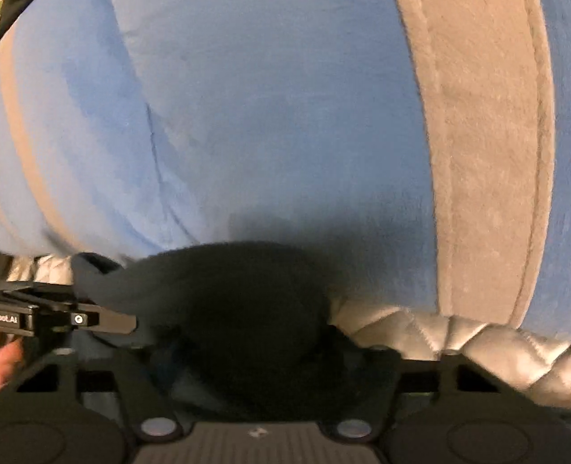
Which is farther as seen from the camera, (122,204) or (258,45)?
(122,204)

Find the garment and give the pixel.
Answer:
(240,298)

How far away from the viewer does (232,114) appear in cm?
13.0

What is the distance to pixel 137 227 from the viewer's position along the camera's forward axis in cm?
22.4

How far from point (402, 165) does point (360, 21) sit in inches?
1.88

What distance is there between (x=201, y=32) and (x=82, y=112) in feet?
0.462

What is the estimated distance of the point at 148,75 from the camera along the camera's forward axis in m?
0.143

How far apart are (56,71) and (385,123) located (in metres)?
0.242

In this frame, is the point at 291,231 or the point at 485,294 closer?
the point at 485,294

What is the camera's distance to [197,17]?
0.359 feet

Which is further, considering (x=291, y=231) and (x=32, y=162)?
(x=32, y=162)

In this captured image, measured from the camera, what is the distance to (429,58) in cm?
7.9

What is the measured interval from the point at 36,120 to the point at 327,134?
0.845 ft

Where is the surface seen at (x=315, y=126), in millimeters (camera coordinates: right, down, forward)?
(11, -37, 114)

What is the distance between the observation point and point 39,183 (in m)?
0.259

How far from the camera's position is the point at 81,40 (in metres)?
0.179

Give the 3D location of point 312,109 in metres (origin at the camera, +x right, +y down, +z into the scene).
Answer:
(0.010, -0.042, 0.110)

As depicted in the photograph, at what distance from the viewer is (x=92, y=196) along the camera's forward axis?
0.743 feet
